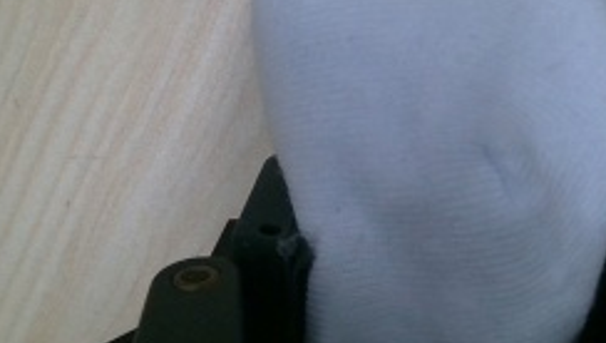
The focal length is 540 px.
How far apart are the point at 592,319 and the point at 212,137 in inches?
3.38

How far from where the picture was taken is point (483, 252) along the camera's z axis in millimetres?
70

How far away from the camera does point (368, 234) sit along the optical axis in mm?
76

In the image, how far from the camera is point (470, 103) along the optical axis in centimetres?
7.3

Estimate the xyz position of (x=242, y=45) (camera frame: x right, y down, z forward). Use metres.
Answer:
(-0.013, -0.028, 0.123)

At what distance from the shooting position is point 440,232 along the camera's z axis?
0.07 m

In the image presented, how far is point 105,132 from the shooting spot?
0.13 metres

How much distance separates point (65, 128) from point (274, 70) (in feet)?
0.25

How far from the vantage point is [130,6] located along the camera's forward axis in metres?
0.13

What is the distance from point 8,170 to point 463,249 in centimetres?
11.7

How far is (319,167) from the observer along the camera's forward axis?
7.9cm

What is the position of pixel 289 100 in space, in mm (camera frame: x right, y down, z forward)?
(-2, -11, 80)

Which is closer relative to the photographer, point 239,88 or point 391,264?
point 391,264

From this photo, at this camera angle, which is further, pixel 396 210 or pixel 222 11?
pixel 222 11

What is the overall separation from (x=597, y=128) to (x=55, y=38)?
0.398ft

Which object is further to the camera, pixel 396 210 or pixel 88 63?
pixel 88 63

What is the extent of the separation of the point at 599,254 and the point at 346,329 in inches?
1.48

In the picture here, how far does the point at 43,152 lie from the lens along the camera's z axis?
0.14 meters

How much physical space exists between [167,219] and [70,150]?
3.0 centimetres

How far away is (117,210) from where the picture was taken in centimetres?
13.3

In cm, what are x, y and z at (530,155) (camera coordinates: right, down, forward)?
(3.1, -0.2, 7.0)
